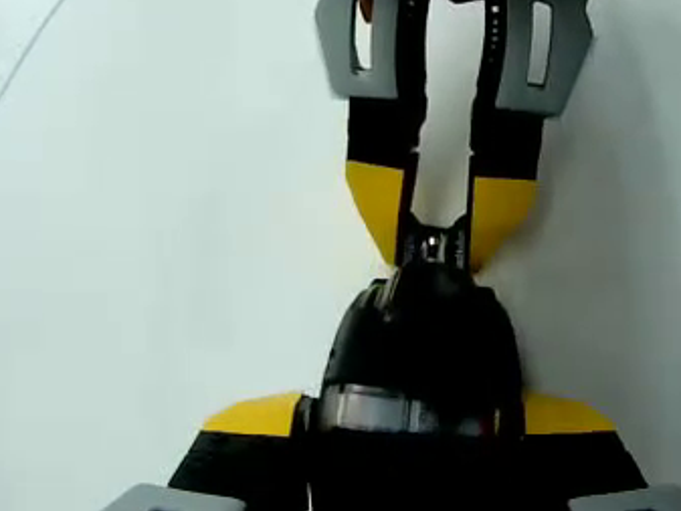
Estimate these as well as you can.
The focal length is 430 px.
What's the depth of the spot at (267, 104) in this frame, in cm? about 22.5 cm
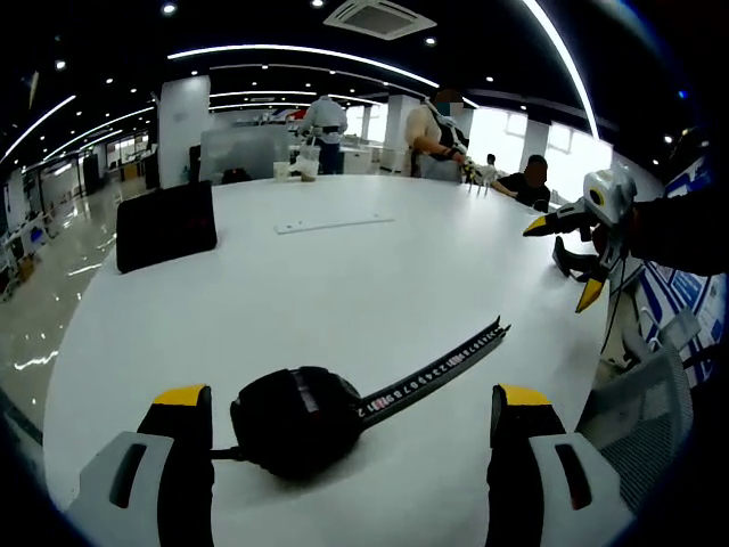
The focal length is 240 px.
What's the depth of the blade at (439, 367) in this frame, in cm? about 23.0 cm
